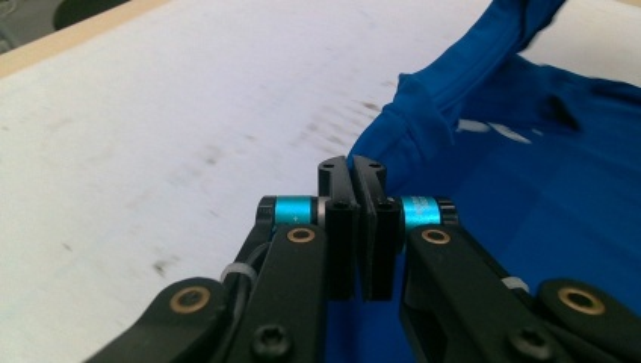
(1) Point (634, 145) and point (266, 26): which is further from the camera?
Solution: point (266, 26)
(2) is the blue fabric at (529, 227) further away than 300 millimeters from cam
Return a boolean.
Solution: false
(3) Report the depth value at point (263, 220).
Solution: 88 millimeters
